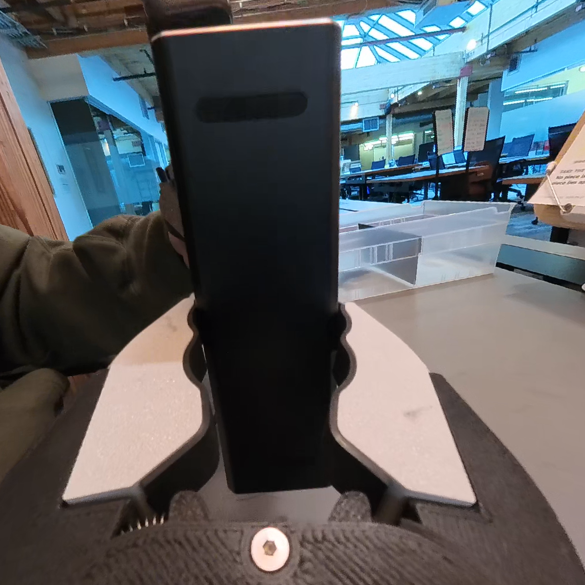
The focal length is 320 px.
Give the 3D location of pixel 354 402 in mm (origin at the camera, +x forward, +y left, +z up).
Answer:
(80, -15, -28)

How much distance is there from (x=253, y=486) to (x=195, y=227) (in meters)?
0.111

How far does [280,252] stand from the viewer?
0.105 meters

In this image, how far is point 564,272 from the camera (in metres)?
0.501

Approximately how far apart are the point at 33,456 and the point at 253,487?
0.315 feet

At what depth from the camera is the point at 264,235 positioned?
10.3cm

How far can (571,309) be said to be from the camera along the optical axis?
38.6 centimetres

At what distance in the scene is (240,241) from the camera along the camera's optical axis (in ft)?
0.337

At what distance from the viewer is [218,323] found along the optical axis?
0.364 ft

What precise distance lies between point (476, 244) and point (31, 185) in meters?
0.994

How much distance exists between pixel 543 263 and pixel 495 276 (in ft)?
0.310

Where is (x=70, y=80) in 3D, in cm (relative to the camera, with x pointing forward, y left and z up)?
(471.0, 320.7, 299.2)

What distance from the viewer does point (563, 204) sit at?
1.273 ft

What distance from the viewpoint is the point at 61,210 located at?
452.9 cm

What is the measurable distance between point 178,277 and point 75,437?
228 mm

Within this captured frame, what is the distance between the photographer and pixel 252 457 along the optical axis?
0.421 ft

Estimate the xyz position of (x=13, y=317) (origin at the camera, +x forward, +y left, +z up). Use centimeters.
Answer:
(30.6, 28.5, -2.7)

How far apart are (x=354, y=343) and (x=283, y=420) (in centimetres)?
4.8
